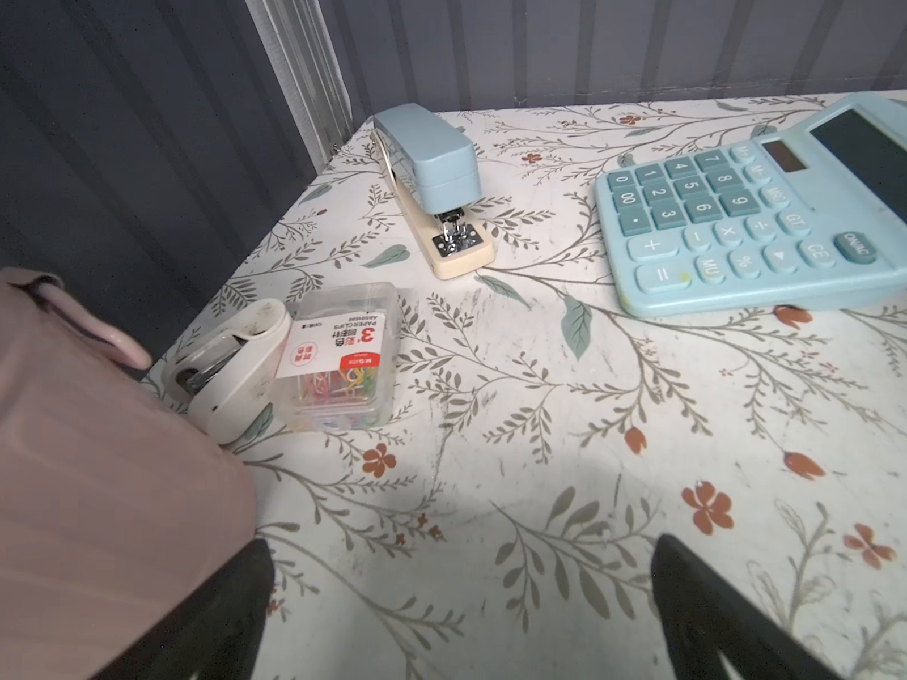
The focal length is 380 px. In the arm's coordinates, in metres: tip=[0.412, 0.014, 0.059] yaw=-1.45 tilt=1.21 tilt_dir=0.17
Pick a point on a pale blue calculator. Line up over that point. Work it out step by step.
Pale blue calculator: at (816, 216)
Going straight down, the gripper lands at: (477, 597)
Error right in the image ~ 0.172 m
Error up in the image ~ 0.136 m
Image right, in the arm's axes = (cos(yaw), sin(yaw)) = (cos(-1.45), sin(-1.45)) = (0.121, -0.993)
Image up, in the arm's axes = (-sin(yaw), cos(yaw)) = (0.993, 0.121)
Move = error right * image right + error up * image up = 0.172 * (0.121, -0.993) + 0.136 * (0.993, 0.121) = (0.156, -0.154) m
Target = tip + move = (0.412, 0.014) + (0.156, -0.154) = (0.568, -0.140) m
Length of the move = sqrt(0.156**2 + (-0.154)**2) = 0.219 m
Already lined up (within 0.02 m)? 0.219 >= 0.02, so no
